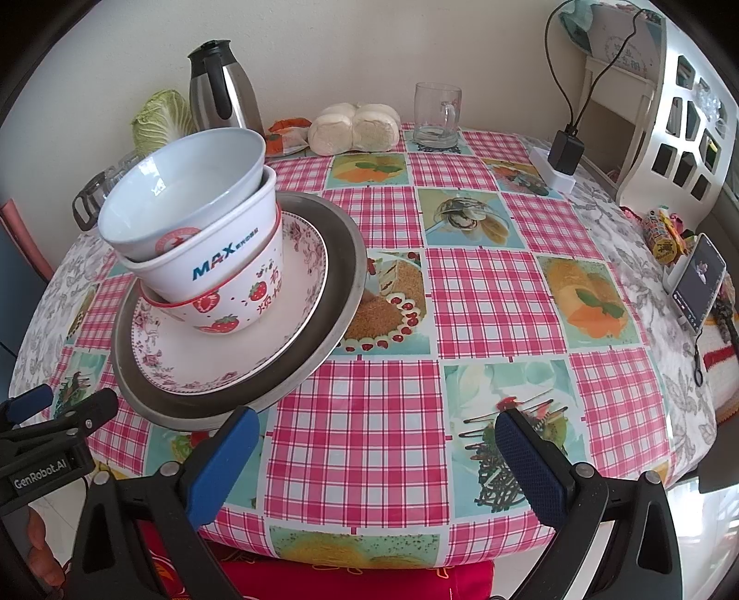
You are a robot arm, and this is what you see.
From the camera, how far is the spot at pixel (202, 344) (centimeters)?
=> 19.3 cm.
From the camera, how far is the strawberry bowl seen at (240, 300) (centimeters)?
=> 15.9 cm.
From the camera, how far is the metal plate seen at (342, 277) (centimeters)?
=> 18.9 cm.
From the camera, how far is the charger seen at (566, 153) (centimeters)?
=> 30.9 cm.
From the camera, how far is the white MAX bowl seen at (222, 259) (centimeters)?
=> 13.2 cm.
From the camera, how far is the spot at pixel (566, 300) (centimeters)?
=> 24.3 cm.
